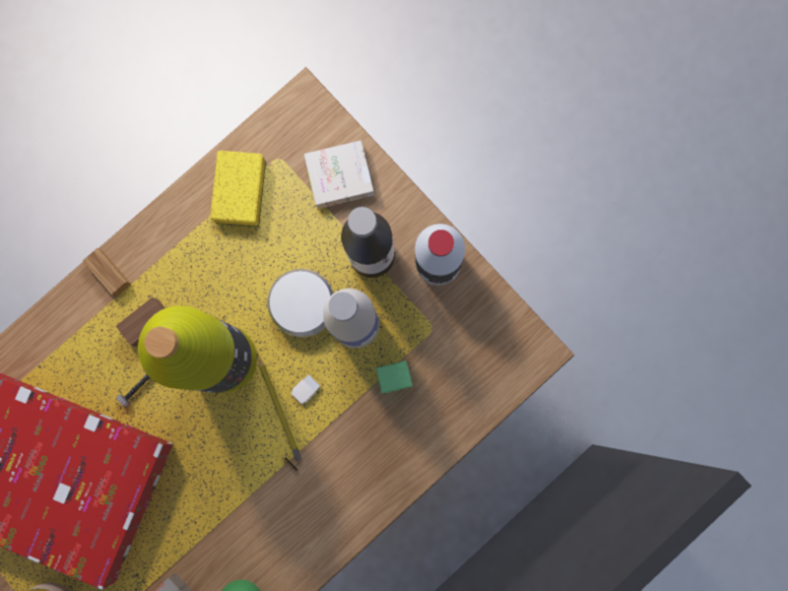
please estimate depth for the block seen at x=394, y=377
A) 250.2 cm
B) 122.1 cm
C) 29.1 cm
D) 59.6 cm
Answer:
B
How much distance separates the camera from point x=118, y=452?
A) 245.4 cm
B) 119.2 cm
C) 505.4 cm
Answer:
B
Estimate the real-world distance between the block seen at x=394, y=377 and the bottle seen at x=368, y=242.
A) 21.2 cm
B) 10.0 cm
Answer:
A
does the bottle seen at x=368, y=242 exceed 65 cm in distance from the camera
A) Yes
B) No
Answer:
A
please estimate depth for the pencil seen at x=279, y=409
A) 124.0 cm
B) 269.7 cm
Answer:
A
